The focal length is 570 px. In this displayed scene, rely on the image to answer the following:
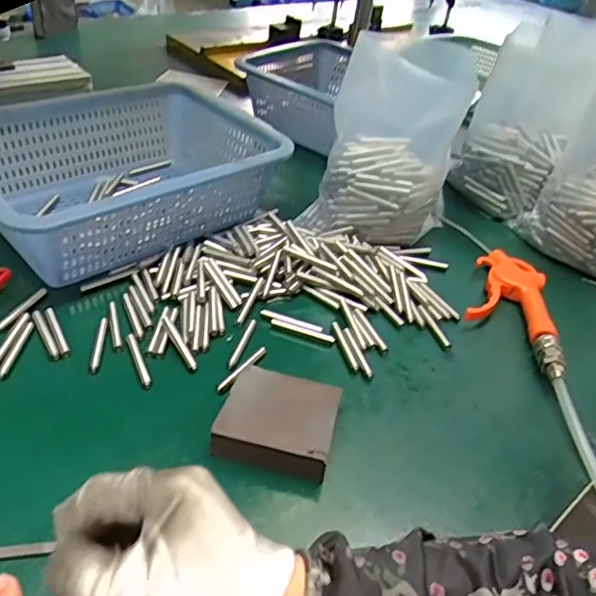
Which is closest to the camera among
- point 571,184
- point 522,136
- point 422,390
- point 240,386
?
point 240,386

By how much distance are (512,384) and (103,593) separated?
14.56 inches

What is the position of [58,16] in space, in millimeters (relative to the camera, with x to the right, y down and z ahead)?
(-465, -546, 1112)

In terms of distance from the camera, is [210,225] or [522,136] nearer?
[210,225]

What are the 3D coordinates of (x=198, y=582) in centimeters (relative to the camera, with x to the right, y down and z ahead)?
(-4.3, 12.3, 24.6)

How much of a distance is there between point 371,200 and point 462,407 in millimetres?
241

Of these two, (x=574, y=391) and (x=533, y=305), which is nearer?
(x=533, y=305)

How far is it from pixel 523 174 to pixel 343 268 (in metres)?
0.296

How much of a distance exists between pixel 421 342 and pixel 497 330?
0.280 feet

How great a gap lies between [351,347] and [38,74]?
27.51 inches

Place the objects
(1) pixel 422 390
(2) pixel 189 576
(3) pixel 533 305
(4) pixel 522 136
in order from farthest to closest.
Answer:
1. (4) pixel 522 136
2. (3) pixel 533 305
3. (1) pixel 422 390
4. (2) pixel 189 576

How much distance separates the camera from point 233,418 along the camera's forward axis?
1.302ft

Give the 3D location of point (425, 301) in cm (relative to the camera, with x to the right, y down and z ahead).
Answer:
(12.5, 0.4, 55.9)

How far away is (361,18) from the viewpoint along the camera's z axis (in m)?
1.155

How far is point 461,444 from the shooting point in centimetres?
43.6

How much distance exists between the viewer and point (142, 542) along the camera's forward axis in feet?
0.817

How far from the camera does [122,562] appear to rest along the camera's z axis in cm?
24.3

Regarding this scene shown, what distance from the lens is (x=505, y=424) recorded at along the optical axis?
1.504 ft

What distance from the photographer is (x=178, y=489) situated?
0.873 feet

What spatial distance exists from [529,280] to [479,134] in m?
0.225

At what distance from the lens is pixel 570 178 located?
62.8 cm

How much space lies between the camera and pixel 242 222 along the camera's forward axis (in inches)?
25.09

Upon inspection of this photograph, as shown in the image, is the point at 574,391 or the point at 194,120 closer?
the point at 574,391
